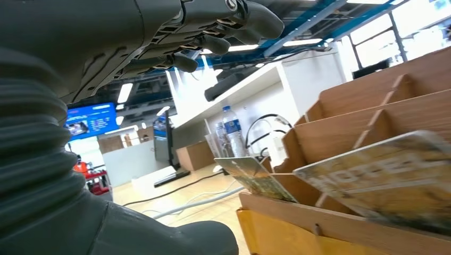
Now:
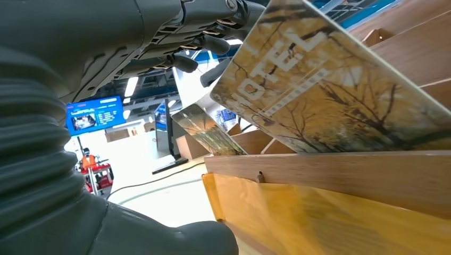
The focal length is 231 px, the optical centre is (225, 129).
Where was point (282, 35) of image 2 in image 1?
[400, 155]
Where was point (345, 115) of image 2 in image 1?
[436, 206]
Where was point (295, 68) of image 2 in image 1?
[400, 173]
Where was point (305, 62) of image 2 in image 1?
[413, 172]
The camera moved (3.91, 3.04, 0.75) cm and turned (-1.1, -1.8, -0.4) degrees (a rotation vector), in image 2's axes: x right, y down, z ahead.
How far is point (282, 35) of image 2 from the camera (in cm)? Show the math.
In image 1: (400, 155)
Lens distortion: small
With the camera's turn undone = (400, 155) rotated by (1.1, 1.8, 0.4) degrees = (411, 152)
Shift in x = 411 − 282 = 129 px
Pixels from centre = 411 − 225 = 186 px
Depth = (focal length × move right − pixels from centre × move ahead) / shift = (231 × 3.91 − 186 × 0.75) / 129 = (903.21 − 139.5) / 129 = 763.71 / 129 = 5.9 cm
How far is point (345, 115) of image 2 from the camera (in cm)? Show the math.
In image 1: (436, 206)
Lens distortion: small
With the camera's turn undone = (436, 206) rotated by (1.1, 1.8, 0.4) degrees = (448, 205)
Shift in x = 448 − 345 = 103 px
Pixels from centre = 448 − 225 = 223 px
Depth = (focal length × move right − pixels from centre × move ahead) / shift = (231 × 3.91 − 223 × 0.75) / 103 = (903.21 − 167.25) / 103 = 735.96 / 103 = 7.1 cm
